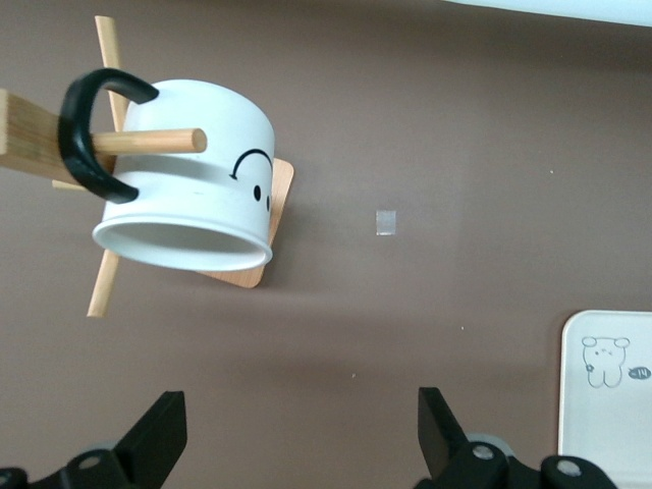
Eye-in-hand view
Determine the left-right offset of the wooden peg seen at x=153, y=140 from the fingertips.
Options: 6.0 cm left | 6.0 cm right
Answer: 6.0 cm left
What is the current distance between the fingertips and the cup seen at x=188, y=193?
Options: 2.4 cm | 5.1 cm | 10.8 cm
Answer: 10.8 cm
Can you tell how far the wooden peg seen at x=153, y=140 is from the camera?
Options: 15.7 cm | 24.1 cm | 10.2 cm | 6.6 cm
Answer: 15.7 cm
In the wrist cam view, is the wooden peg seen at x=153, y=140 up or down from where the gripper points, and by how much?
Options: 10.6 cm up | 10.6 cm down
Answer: 10.6 cm up
